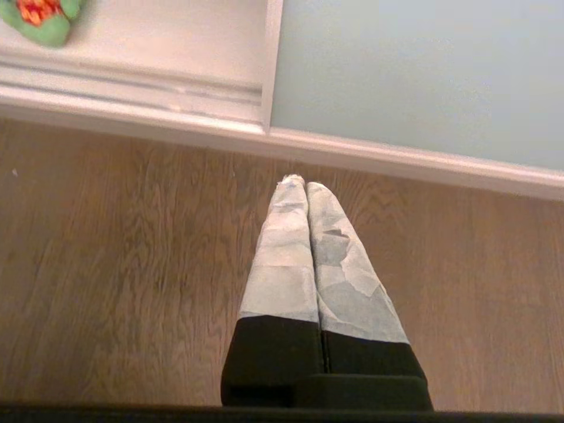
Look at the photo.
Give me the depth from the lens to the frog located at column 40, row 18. About 25.7 inches
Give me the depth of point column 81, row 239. About 26.9 inches
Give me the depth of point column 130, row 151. About 29.3 inches
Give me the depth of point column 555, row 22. About 16.8 inches
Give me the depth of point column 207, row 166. About 29.6 inches
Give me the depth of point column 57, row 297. About 25.5 inches
